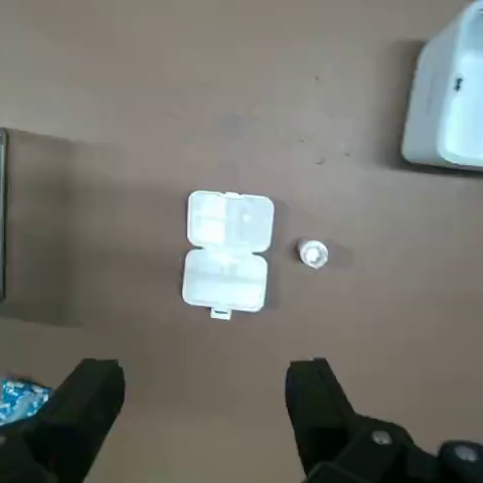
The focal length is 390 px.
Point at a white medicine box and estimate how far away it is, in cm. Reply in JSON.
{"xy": [228, 223], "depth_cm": 50.8}
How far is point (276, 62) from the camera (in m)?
0.48
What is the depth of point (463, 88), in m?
0.47
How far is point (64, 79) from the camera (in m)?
0.51
